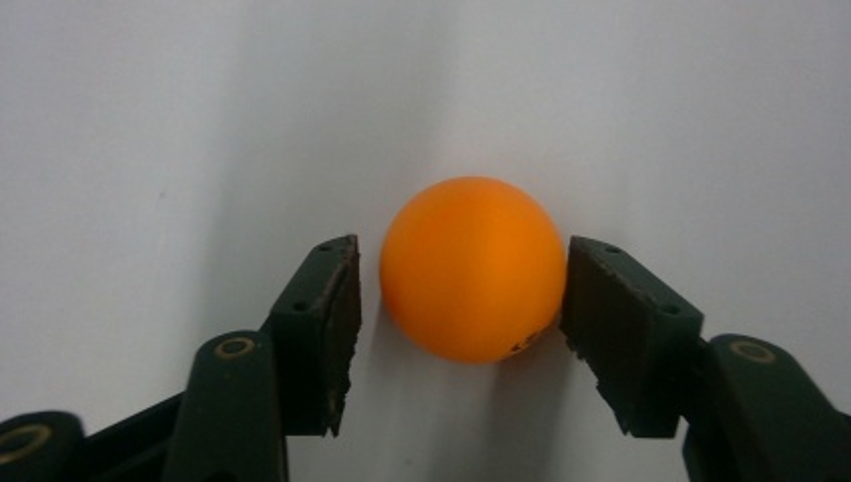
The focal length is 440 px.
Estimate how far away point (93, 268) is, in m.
0.137
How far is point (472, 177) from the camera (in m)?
0.091
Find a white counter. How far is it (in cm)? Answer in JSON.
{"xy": [151, 121], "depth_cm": 13.9}
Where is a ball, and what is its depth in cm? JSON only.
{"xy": [472, 270], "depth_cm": 7.5}
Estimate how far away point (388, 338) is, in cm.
12.1
